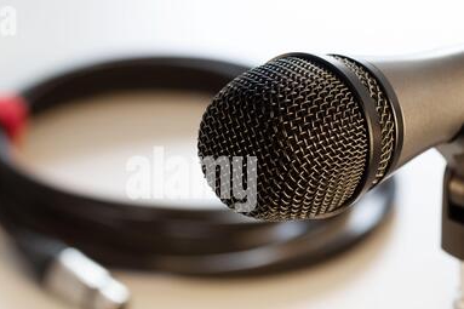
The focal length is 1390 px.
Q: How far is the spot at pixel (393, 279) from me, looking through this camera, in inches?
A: About 25.0 in.
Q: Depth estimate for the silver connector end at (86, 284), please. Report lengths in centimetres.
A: About 61.2 cm.
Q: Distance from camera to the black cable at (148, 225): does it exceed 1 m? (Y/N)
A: N.
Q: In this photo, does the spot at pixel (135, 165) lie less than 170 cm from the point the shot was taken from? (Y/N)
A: Y.
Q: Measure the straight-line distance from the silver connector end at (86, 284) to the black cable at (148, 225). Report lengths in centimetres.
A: About 5.0 cm.
